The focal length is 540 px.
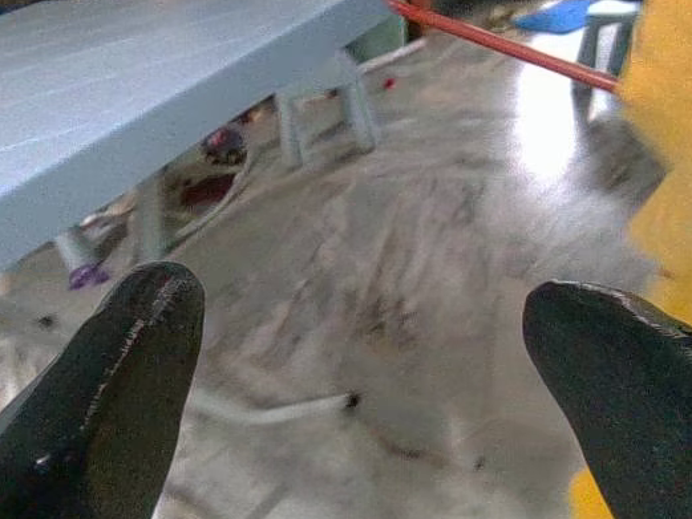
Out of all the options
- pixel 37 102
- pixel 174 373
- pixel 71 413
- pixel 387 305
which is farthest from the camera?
pixel 387 305

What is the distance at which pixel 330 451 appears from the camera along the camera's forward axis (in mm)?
968

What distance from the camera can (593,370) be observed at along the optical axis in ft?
0.27

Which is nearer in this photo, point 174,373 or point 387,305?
point 174,373

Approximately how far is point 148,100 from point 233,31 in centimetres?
16.0

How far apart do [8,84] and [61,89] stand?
0.341ft

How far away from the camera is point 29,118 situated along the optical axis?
0.43 meters

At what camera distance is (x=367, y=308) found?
4.120 feet

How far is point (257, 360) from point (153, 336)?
1136 millimetres

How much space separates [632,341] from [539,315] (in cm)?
2.5

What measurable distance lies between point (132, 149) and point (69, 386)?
361mm

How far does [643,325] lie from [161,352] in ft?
0.23

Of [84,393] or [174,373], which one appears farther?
[174,373]

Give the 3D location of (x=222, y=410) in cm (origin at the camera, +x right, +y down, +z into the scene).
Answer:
(-19.7, 24.1, 85.7)

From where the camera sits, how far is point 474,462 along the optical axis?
2.994ft

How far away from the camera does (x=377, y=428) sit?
3.259 ft

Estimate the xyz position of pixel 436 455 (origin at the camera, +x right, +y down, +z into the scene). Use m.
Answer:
(0.156, 0.340, 0.931)

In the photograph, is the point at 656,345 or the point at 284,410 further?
the point at 284,410

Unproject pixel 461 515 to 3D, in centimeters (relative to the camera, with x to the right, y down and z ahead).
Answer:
(18.3, 40.6, 85.0)

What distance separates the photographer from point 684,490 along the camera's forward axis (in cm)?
6.4

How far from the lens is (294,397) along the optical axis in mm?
1081

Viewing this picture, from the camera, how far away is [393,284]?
1305 millimetres

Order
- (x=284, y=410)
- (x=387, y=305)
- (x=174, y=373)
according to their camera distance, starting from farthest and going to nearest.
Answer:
1. (x=387, y=305)
2. (x=284, y=410)
3. (x=174, y=373)
